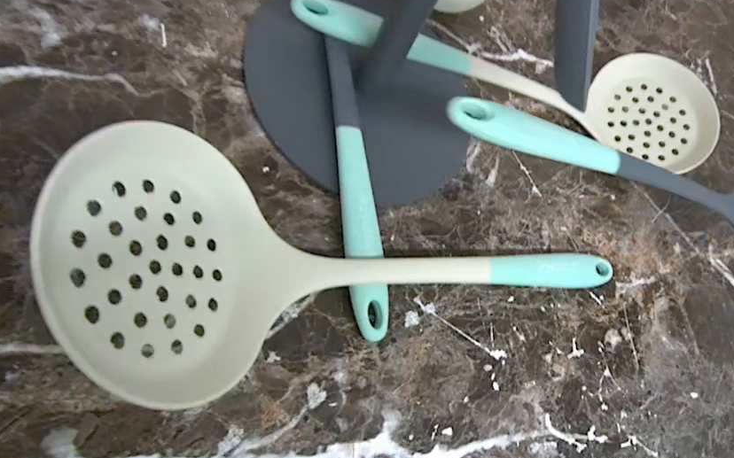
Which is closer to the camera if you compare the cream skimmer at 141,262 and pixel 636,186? cream skimmer at 141,262
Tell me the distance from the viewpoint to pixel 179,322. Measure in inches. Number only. 10.3
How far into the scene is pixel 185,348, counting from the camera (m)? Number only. 0.260
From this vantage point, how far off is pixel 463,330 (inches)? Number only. 13.0
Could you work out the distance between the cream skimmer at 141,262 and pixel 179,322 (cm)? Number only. 2.7
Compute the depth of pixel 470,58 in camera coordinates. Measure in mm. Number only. 369
